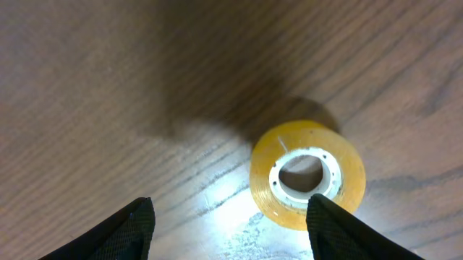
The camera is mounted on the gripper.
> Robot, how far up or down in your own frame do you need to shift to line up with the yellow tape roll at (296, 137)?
Up 20 mm
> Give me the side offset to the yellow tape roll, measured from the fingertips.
Right 33 mm
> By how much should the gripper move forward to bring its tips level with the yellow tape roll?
About 30 mm
